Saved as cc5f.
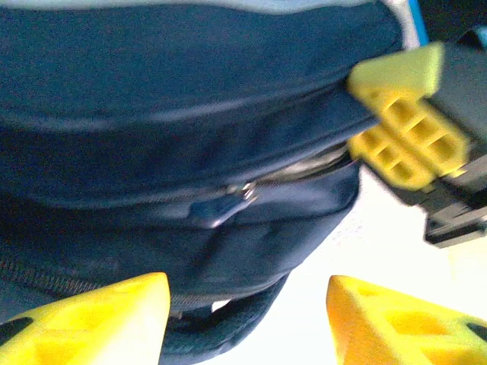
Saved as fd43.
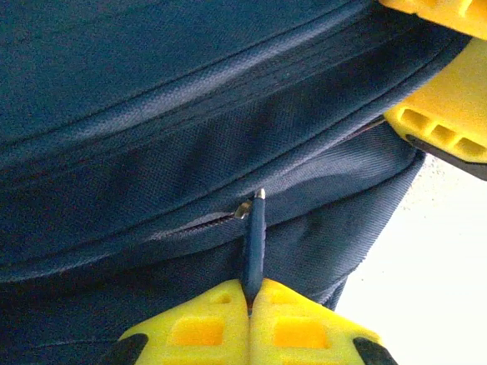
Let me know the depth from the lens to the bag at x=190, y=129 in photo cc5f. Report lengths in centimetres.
12.5
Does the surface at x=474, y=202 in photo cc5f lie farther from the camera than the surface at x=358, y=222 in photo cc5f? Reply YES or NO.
NO.
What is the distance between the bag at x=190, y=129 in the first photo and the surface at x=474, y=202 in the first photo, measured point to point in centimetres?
13.3
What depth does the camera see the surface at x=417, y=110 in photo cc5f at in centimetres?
12.7
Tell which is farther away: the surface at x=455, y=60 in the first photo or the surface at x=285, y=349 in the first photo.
surface at x=285, y=349 in the first photo
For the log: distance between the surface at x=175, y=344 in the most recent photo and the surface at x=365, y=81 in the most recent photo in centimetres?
10.6
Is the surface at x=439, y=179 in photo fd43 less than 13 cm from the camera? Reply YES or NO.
NO.
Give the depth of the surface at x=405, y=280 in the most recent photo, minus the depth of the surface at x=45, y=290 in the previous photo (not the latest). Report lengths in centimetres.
14.9
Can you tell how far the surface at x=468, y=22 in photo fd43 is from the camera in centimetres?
8.2
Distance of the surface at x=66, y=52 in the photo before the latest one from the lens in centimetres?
13.2
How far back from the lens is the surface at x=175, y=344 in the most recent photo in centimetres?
6.4
